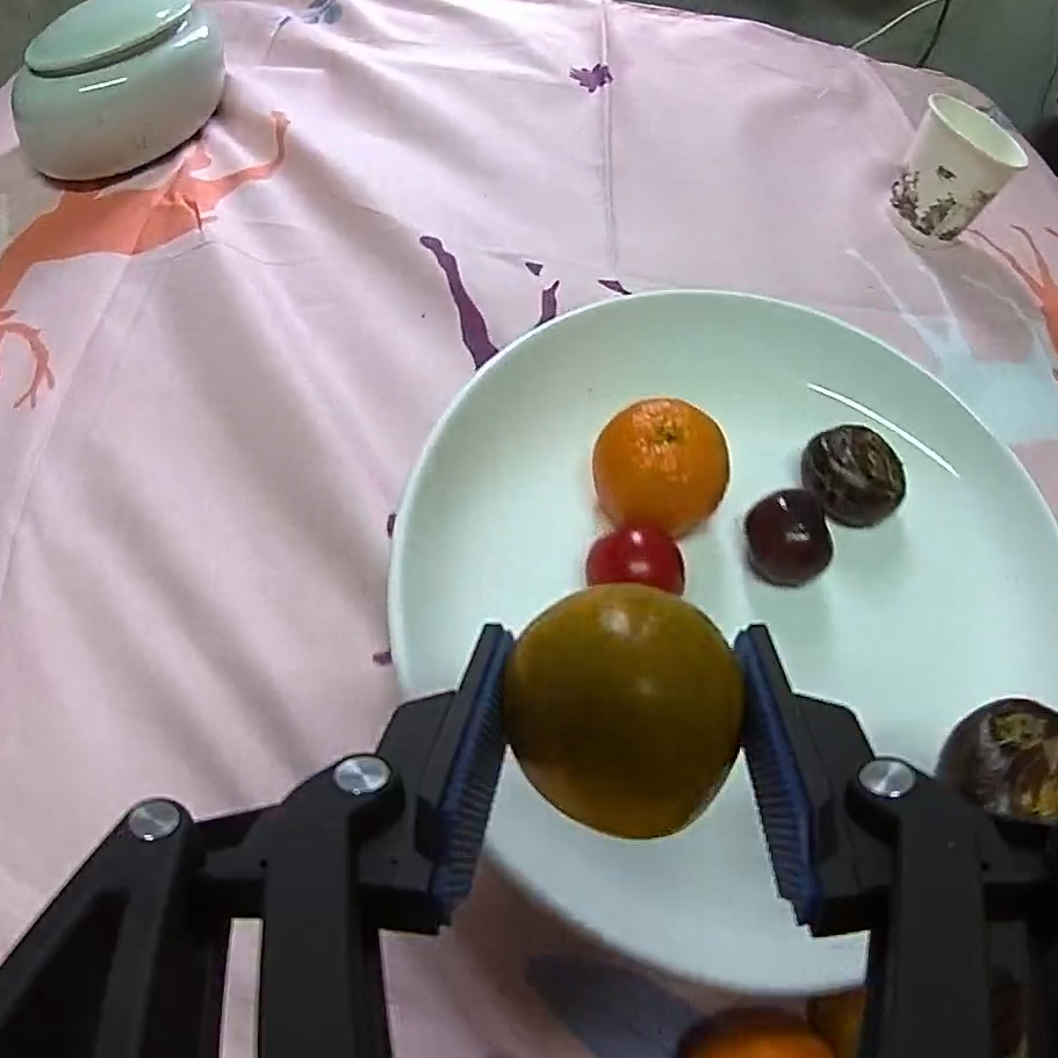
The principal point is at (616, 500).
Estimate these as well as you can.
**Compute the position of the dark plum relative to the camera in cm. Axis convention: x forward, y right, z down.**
(23.7, 5.7, 2.6)

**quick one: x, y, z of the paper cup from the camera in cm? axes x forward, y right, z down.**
(36.8, 19.9, -16.2)

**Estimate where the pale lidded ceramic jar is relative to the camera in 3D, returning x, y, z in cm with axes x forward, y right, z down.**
(26.4, -26.4, -20.1)

